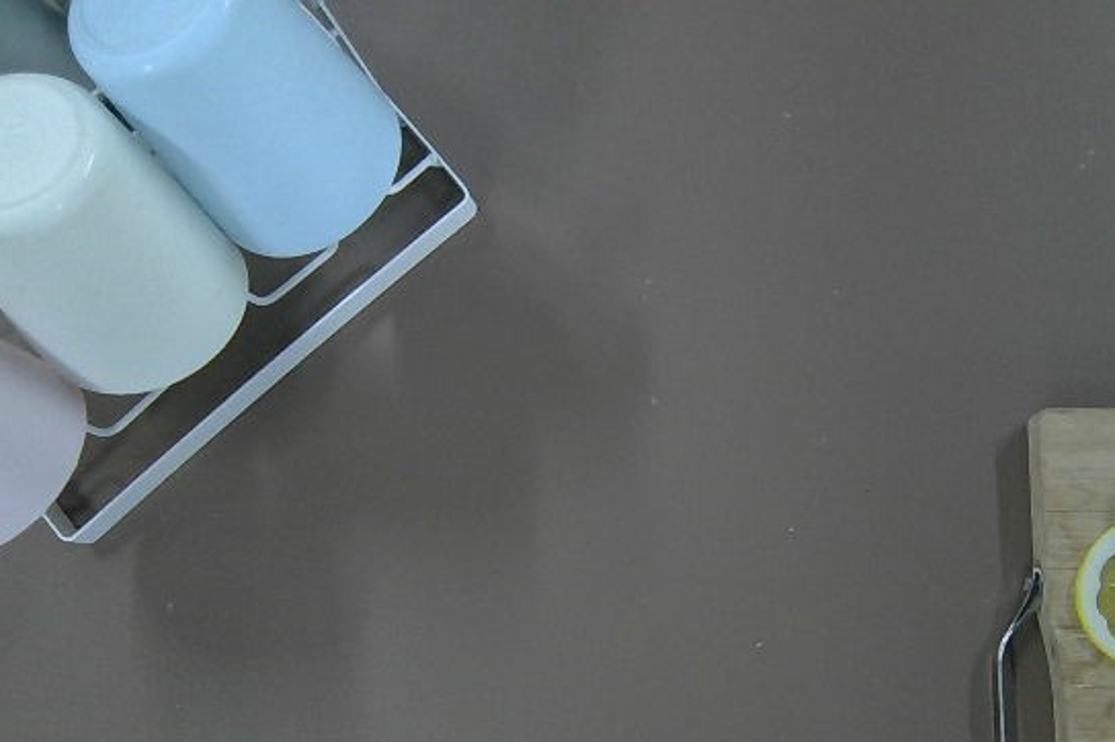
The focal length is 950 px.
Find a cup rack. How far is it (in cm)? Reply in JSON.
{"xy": [144, 439], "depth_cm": 41.4}
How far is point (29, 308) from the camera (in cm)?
28.6
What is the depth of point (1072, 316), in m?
0.39
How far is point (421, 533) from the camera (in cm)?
40.1
